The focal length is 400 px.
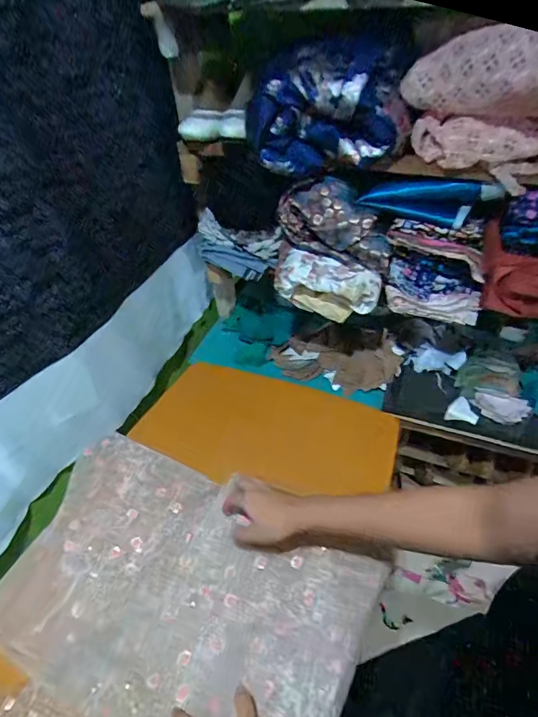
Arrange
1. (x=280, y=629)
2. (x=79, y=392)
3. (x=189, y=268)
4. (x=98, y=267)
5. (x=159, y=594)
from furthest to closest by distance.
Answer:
(x=189, y=268)
(x=79, y=392)
(x=98, y=267)
(x=159, y=594)
(x=280, y=629)

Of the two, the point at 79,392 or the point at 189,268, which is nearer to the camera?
the point at 79,392

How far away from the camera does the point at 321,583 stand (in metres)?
0.51

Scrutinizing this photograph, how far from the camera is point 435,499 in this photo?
15.88 inches

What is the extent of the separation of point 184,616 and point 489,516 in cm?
40.2

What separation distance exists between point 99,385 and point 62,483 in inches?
8.65

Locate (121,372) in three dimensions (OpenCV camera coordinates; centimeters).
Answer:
(-34.6, 3.3, 93.0)

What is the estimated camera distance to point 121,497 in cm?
63.8

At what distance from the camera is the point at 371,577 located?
50.5cm

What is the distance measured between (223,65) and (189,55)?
0.11m

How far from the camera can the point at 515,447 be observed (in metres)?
0.85

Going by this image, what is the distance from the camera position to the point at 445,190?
27.36 inches

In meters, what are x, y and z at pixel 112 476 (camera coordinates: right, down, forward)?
(-0.259, 0.195, 0.657)

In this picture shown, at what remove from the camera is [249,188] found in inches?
31.49

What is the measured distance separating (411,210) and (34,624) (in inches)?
33.85

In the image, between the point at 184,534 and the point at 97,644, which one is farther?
the point at 184,534

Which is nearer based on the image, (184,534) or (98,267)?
(184,534)

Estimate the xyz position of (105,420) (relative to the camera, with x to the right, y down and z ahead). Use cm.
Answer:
(-38.4, 14.6, 93.3)

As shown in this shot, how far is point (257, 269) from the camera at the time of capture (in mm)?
915

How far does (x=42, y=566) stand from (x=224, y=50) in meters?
0.96

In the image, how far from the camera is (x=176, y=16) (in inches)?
26.67

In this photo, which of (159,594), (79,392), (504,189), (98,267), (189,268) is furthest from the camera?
(189,268)

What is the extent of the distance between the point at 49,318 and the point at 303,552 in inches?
22.25
